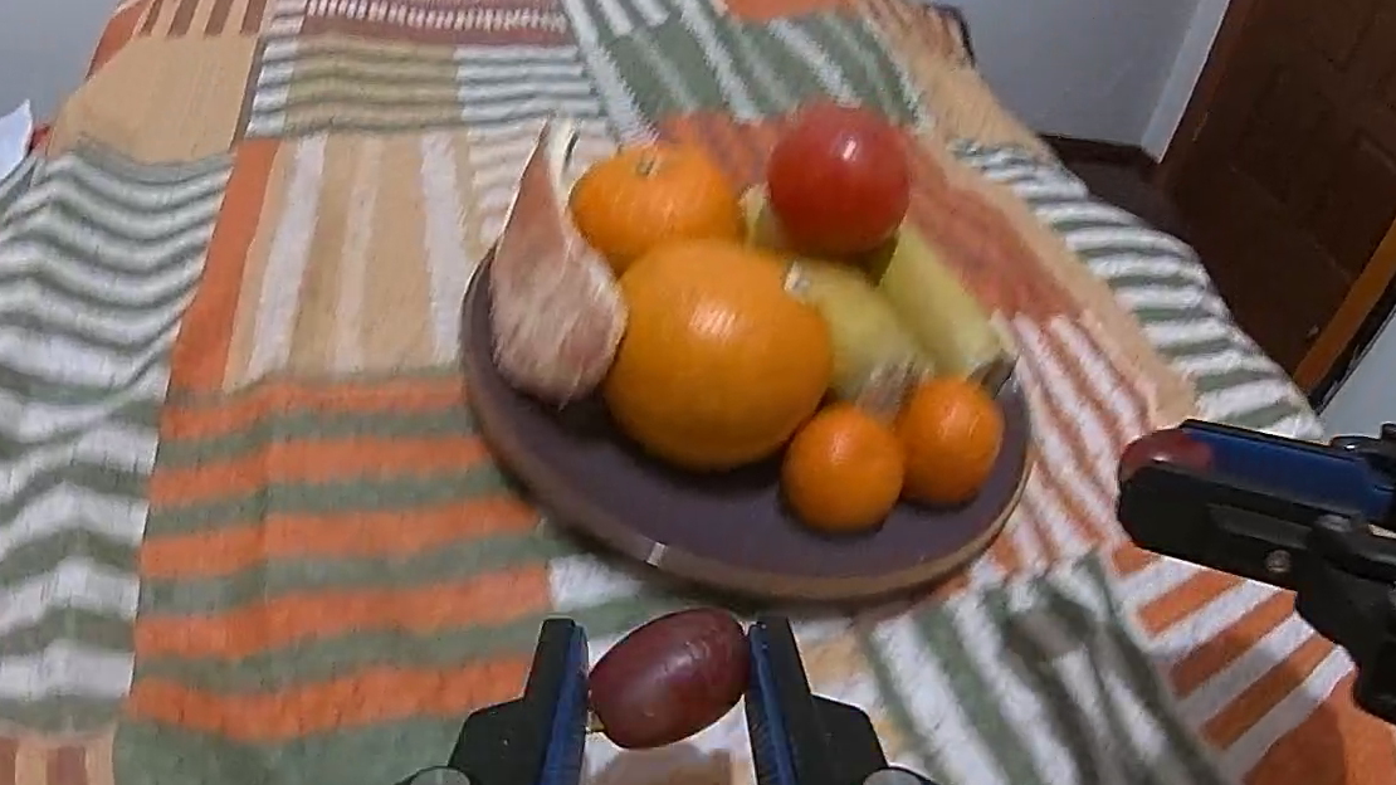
gripper opening for the tangerine at (840, 467) (centimeters) = 3.4
depth reading for the red tomato-like fruit (centimeters) = 23.6
